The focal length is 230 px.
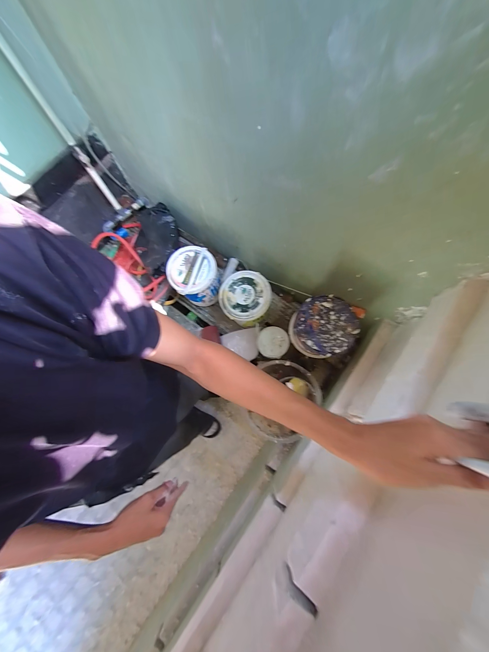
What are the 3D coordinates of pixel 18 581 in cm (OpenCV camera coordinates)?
(-117.2, 132.4, 120.7)

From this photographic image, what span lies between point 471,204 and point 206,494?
160.8cm

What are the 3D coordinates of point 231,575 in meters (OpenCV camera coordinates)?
(-0.033, 0.615, 0.575)

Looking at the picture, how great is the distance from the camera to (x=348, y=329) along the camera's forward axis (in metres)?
0.577

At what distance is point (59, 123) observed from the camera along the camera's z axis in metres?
0.692

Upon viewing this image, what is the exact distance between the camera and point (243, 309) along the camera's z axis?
2.628 feet

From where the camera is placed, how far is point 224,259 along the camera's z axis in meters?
1.023

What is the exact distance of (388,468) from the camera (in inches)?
9.34

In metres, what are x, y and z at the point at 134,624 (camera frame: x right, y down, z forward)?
(-0.544, 1.476, 1.153)

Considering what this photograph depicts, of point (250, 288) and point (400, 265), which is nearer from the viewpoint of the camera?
point (400, 265)

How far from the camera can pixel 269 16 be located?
0.302m

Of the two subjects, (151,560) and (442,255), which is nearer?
(442,255)

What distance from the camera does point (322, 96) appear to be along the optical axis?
33.8 centimetres

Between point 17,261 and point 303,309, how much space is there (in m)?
0.543

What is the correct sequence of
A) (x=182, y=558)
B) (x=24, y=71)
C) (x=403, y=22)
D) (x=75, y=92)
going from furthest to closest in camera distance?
(x=182, y=558)
(x=75, y=92)
(x=24, y=71)
(x=403, y=22)

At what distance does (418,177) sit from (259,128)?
0.299m

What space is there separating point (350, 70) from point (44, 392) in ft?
1.632

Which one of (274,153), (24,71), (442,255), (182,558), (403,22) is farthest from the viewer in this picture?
(182,558)

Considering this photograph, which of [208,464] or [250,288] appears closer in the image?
[250,288]

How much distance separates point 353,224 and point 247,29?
0.341m

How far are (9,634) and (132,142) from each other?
90.73 inches

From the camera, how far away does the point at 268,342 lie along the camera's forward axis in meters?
0.810

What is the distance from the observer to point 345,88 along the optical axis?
31.7cm
